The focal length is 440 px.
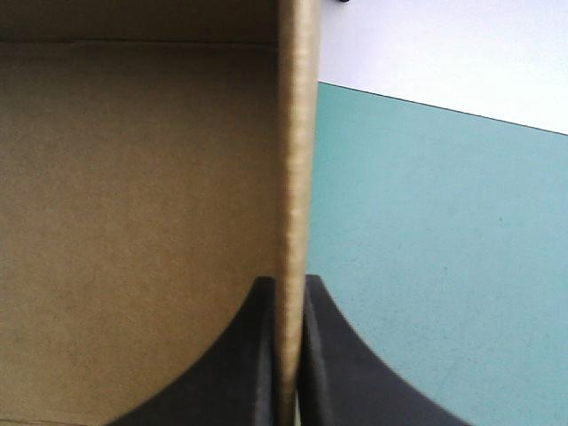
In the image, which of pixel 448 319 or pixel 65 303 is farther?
pixel 448 319

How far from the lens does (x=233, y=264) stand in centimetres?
18.4

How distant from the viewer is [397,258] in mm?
472

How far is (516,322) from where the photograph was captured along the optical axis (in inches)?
16.92

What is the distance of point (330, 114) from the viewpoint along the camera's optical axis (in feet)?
1.917

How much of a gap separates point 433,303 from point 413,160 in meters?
0.178

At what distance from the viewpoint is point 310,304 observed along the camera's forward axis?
0.100 m

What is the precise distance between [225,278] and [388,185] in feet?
1.213

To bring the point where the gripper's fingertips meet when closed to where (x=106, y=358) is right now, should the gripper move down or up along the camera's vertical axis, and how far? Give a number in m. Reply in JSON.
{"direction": "down", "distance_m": 0.041}

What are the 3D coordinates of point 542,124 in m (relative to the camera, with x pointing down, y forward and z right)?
(-0.084, 0.551, 0.323)

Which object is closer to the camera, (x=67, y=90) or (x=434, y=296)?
(x=67, y=90)

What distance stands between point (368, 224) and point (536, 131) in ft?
0.821

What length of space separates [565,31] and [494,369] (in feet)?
1.457

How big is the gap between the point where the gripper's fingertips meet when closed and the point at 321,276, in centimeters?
35.0

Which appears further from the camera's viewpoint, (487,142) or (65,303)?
(487,142)

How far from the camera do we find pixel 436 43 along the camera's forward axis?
614 millimetres

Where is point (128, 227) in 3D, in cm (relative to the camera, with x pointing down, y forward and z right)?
(1.5, 18.8, -6.6)

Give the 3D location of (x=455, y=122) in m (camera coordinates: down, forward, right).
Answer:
(-0.089, 0.564, 0.221)

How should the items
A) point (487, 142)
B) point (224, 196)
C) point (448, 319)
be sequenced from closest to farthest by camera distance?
point (224, 196), point (448, 319), point (487, 142)

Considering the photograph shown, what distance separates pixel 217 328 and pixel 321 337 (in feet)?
0.365

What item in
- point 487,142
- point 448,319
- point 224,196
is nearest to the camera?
point 224,196

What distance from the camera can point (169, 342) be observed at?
0.191m

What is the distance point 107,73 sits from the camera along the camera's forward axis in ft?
0.599

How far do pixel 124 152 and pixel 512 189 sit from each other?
46.2 centimetres

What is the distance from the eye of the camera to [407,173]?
1.732 feet

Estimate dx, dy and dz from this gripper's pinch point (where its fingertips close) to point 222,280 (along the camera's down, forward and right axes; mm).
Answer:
(5, 63, -27)

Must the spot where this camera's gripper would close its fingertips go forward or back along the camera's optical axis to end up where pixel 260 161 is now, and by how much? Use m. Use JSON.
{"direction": "forward", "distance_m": 0.057}
